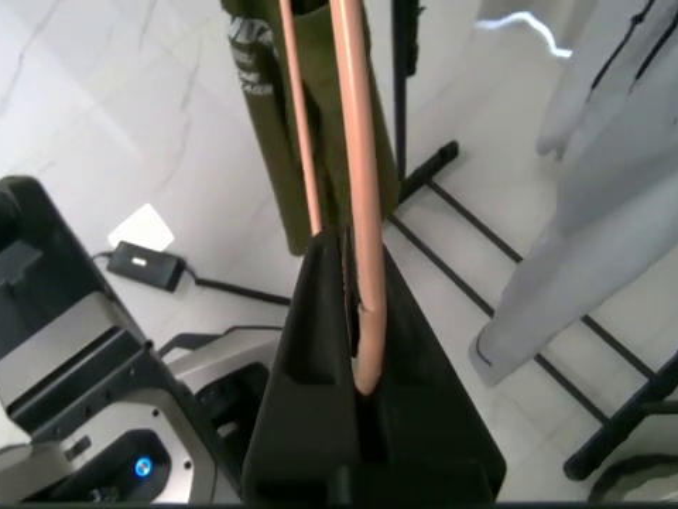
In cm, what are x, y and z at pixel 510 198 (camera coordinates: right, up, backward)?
(43.4, 14.4, -119.6)

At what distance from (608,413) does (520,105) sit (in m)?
0.801

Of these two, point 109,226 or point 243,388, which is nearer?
point 243,388

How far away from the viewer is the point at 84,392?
45.0cm

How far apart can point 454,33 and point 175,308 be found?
114.4 centimetres

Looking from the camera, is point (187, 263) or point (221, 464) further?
point (187, 263)

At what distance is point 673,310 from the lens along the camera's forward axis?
1.060 meters

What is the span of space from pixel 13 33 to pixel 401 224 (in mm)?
1660

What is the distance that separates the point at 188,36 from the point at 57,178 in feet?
2.143

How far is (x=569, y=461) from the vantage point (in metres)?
0.976

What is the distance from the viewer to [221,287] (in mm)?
1206

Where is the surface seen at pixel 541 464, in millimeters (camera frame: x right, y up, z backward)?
(423, -439, -986)

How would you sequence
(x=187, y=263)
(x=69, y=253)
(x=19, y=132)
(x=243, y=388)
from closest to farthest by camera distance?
1. (x=69, y=253)
2. (x=243, y=388)
3. (x=187, y=263)
4. (x=19, y=132)

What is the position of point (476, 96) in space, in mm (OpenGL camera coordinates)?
(384, 444, -1312)

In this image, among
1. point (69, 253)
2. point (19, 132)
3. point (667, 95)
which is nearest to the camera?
point (667, 95)

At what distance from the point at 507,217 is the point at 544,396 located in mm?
432

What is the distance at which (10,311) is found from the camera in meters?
0.465

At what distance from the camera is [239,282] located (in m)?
1.202

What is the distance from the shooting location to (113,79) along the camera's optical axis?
4.924ft

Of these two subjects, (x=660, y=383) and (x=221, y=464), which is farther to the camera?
(x=660, y=383)

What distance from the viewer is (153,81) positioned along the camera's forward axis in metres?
1.478

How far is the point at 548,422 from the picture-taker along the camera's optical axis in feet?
3.320

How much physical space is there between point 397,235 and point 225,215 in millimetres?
481
